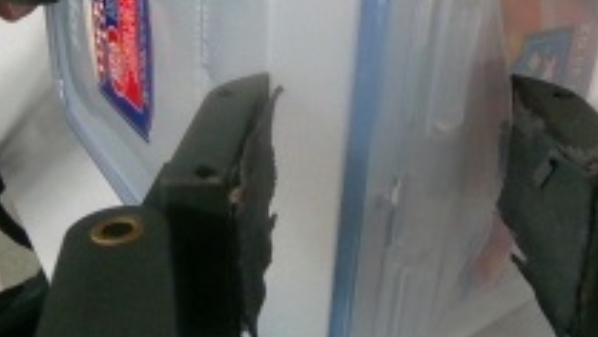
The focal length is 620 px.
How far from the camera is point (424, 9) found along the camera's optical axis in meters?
0.077

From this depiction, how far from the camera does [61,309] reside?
0.192ft

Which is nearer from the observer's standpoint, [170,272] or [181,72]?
[170,272]

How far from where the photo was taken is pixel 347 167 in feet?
0.290

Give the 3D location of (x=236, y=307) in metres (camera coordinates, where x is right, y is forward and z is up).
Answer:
(-0.007, 0.077, -0.016)

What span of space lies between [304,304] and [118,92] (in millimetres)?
133

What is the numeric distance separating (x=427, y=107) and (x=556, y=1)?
0.153 feet

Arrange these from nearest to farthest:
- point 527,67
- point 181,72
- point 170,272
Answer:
point 170,272, point 527,67, point 181,72

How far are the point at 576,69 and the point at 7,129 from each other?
1.212 feet

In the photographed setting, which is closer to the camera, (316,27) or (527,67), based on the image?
(316,27)

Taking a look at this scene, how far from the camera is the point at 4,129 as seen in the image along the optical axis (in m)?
0.408

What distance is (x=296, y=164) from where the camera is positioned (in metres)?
0.101

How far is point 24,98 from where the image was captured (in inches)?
16.06

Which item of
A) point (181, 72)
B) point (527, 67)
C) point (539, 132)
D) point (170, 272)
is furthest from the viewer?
point (181, 72)

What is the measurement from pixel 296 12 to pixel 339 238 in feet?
0.115

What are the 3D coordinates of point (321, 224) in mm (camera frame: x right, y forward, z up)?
(4, 96, -8)

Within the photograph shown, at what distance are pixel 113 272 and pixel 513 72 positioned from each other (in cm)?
7.5

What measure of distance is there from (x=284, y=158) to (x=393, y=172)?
0.078 feet

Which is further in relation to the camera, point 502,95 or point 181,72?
point 181,72

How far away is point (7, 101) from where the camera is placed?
42.5 centimetres

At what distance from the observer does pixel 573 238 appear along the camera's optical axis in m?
0.078

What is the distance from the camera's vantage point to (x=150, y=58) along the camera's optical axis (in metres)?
0.183

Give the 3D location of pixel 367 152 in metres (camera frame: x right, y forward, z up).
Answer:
(0.009, 0.085, 0.002)
